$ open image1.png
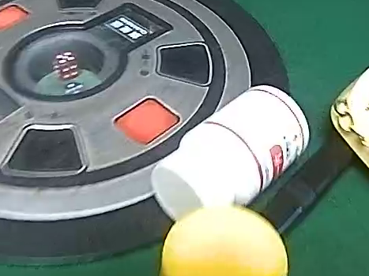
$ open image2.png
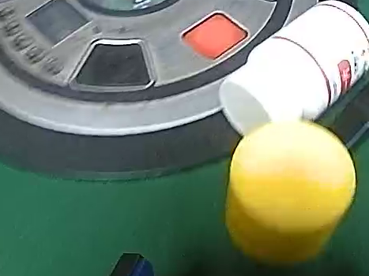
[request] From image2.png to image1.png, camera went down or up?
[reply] up
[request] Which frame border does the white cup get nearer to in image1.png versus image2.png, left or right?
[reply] left
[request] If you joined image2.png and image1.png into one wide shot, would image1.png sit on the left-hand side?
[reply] no
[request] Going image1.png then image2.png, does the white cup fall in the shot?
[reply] no
